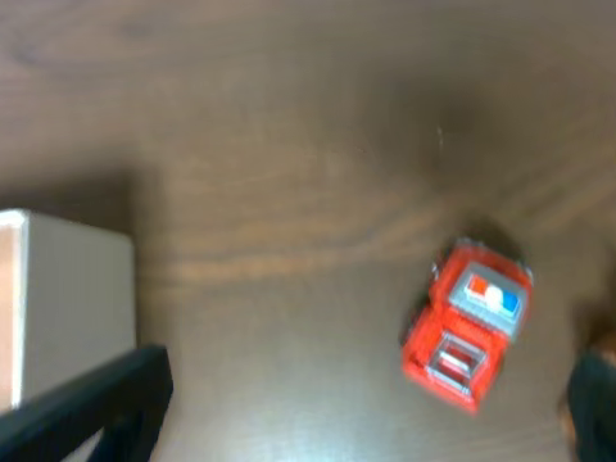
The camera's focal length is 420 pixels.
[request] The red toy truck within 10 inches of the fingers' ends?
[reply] Yep.
